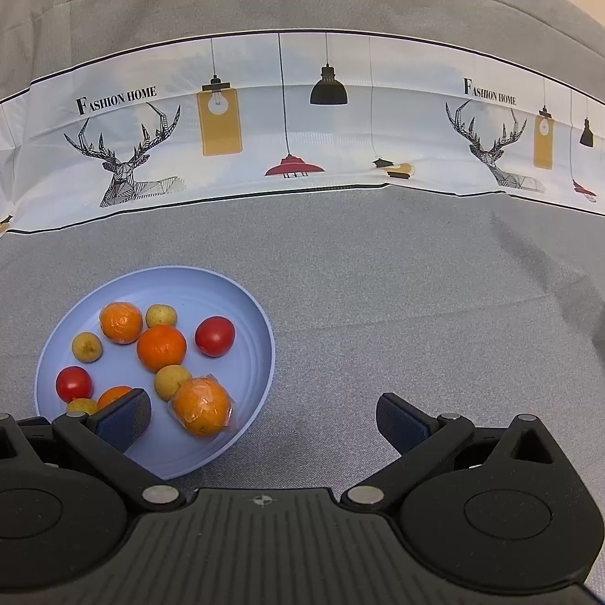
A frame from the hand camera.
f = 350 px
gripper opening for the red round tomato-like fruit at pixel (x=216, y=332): 3.0 cm.
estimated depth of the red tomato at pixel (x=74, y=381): 24.0 cm.
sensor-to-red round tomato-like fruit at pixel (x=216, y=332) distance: 26.4 cm.
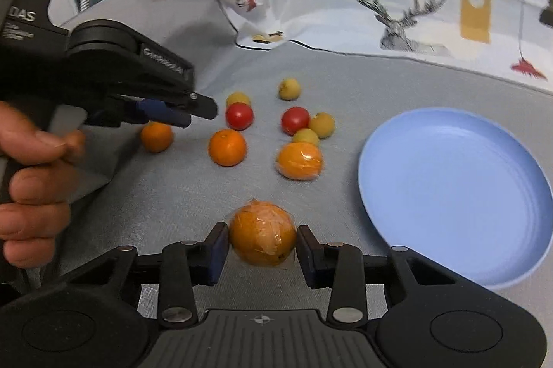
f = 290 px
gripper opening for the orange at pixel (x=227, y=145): 3.9 cm.
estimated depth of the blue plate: 22.4 cm.
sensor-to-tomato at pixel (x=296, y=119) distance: 30.1 cm.
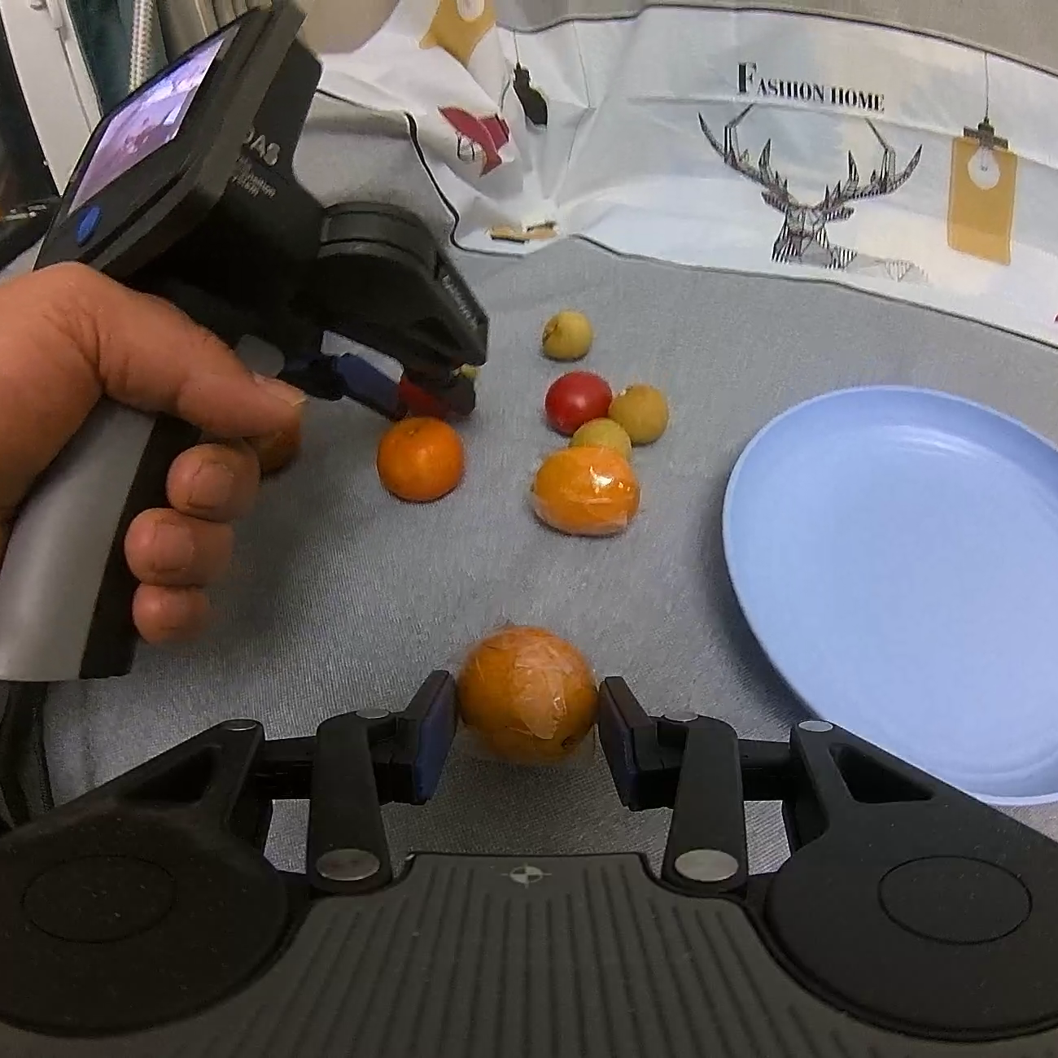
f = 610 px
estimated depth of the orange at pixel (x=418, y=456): 25.4 cm.
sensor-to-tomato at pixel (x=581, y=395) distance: 27.2 cm.
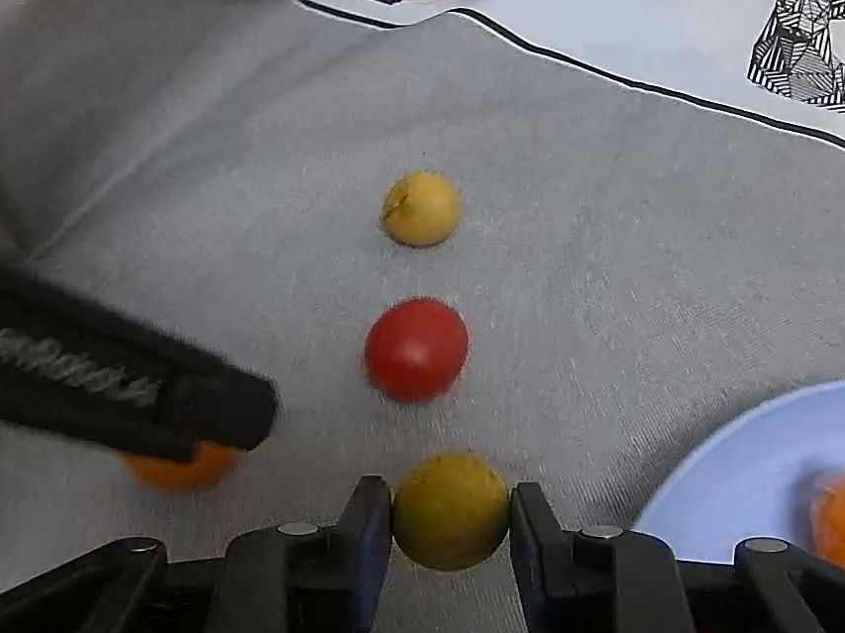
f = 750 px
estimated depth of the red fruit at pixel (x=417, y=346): 22.2 cm.
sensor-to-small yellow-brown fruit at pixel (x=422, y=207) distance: 26.0 cm.
